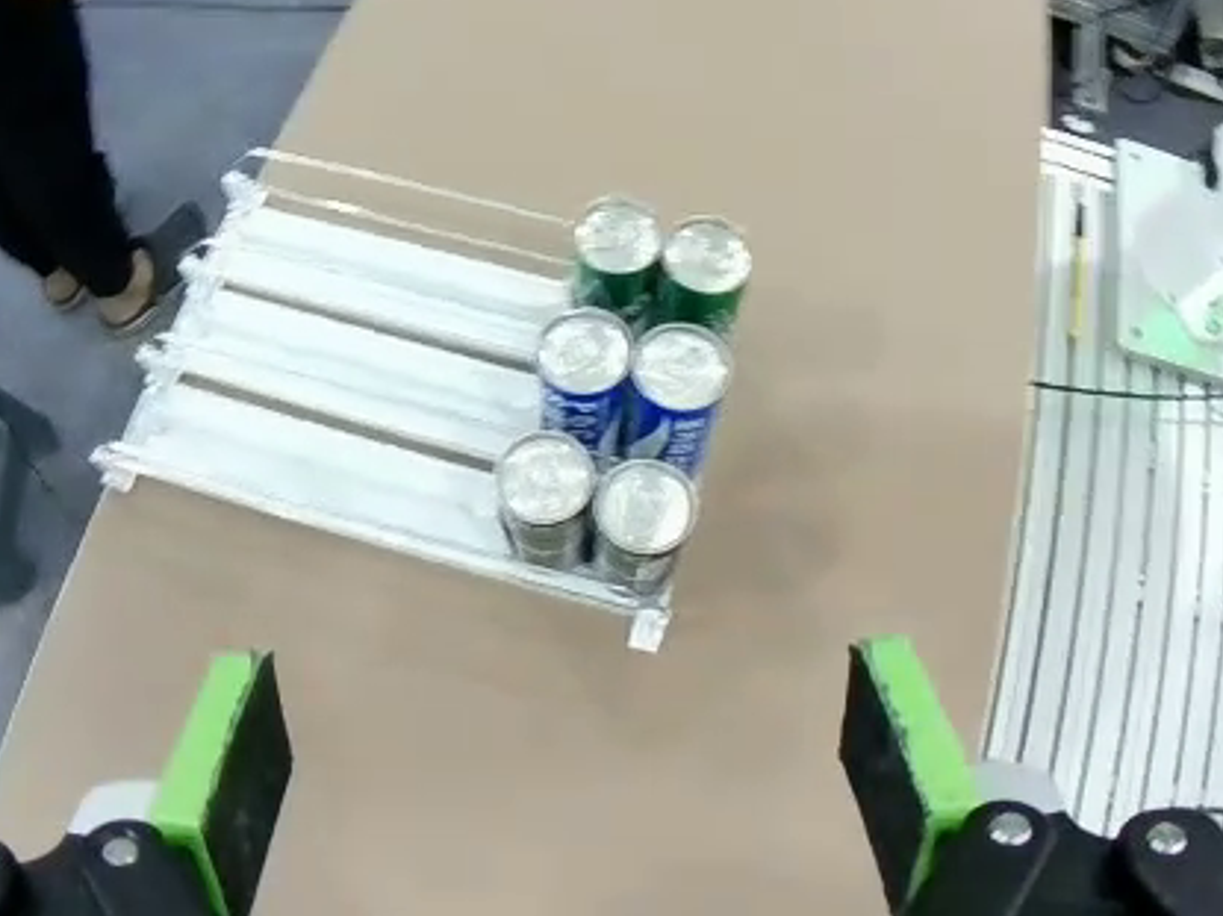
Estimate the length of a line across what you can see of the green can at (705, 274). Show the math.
Physical span ≈ 4.7 cm
Edges: (664, 269), (746, 280)
Span in pixels = √((746 - 664)² + (280 - 269)²) = 83 px
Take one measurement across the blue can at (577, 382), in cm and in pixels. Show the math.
Physical span ≈ 4.5 cm
Edges: (540, 378), (625, 388)
Span in pixels = √((625 - 540)² + (388 - 378)²) = 86 px
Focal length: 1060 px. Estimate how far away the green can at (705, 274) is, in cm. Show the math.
Depth = focal length · physical span / span in pixels = 1060 · 4.7 / 83 = 60.0 cm
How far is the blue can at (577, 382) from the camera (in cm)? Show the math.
Depth = focal length · physical span / span in pixels = 1060 · 4.5 / 86 = 55.5 cm
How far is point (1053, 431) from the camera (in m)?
0.84
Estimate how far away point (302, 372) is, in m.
0.71
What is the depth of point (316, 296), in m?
0.73
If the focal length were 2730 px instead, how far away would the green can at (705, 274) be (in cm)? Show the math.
Depth = focal length · physical span / span in pixels = 2730 · 4.7 / 83 = 154.6 cm
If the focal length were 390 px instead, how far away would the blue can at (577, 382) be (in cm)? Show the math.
Depth = focal length · physical span / span in pixels = 390 · 4.5 / 86 = 20.4 cm
